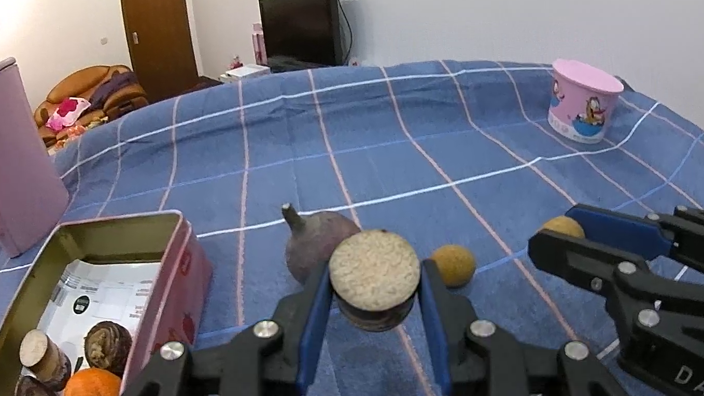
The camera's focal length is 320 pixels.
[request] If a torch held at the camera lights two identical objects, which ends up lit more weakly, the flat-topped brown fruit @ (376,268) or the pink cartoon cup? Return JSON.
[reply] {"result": "the pink cartoon cup"}
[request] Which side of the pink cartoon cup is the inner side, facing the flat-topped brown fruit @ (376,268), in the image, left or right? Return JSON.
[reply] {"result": "left"}
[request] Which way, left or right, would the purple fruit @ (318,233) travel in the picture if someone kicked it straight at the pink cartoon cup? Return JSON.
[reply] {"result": "right"}
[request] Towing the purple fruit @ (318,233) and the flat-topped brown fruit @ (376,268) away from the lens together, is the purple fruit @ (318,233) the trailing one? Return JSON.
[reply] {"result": "no"}
